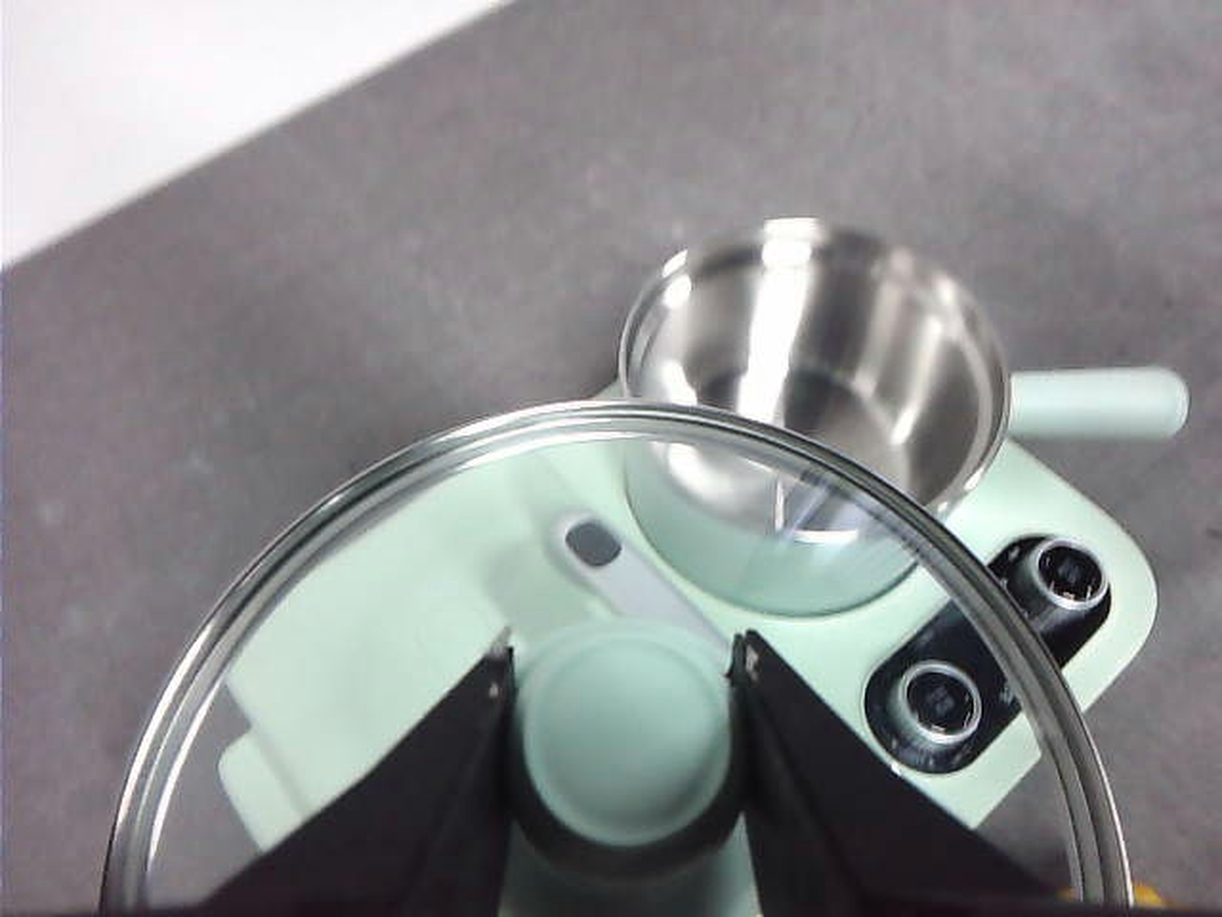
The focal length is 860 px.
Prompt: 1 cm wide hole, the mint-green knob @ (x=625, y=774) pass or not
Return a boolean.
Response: false

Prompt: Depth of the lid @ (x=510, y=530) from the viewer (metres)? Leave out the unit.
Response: 0.380

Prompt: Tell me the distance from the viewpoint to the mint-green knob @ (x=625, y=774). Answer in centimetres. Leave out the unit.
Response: 10.1

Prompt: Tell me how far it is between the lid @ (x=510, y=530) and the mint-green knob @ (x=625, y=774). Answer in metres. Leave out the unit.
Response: 0.284

